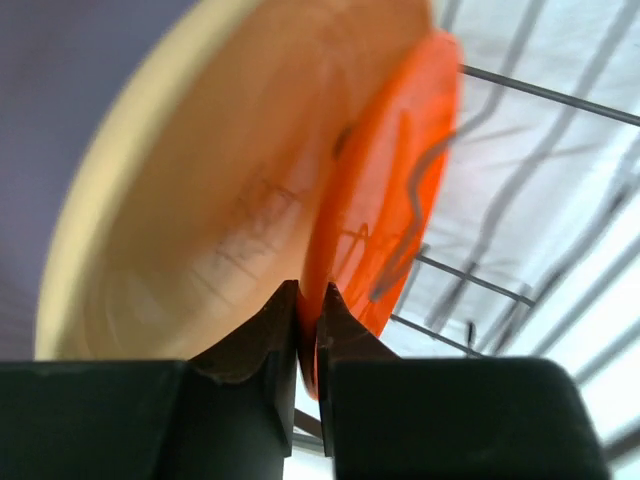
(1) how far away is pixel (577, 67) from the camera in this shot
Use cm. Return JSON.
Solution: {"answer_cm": 16.7}
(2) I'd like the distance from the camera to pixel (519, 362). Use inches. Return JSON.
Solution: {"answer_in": 1.3}
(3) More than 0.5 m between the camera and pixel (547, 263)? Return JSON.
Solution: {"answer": false}
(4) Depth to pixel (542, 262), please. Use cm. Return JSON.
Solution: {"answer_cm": 22.9}
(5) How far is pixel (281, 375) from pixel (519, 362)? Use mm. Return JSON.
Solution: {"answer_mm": 57}
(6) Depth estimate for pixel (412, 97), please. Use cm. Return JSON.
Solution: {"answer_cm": 16.5}
